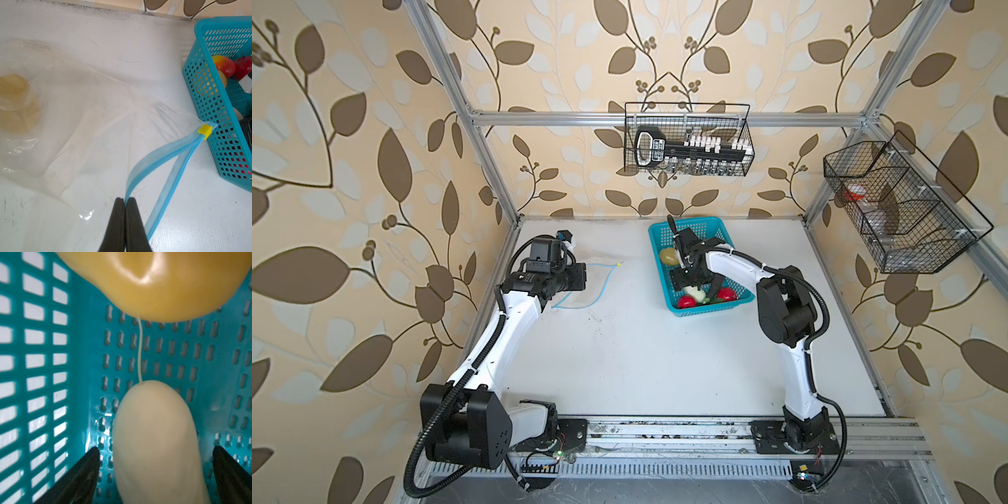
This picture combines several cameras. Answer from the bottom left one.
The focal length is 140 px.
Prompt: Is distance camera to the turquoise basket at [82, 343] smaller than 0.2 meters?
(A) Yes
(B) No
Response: A

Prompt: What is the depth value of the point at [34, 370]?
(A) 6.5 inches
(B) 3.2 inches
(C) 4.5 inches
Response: B

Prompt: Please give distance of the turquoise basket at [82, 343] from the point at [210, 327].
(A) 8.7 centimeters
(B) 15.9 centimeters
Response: A

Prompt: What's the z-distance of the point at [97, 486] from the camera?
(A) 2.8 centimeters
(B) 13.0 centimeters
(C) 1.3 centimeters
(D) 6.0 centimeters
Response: B

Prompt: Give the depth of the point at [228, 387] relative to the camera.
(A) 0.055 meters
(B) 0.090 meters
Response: B

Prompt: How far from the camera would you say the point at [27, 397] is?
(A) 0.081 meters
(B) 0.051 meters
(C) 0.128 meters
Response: A

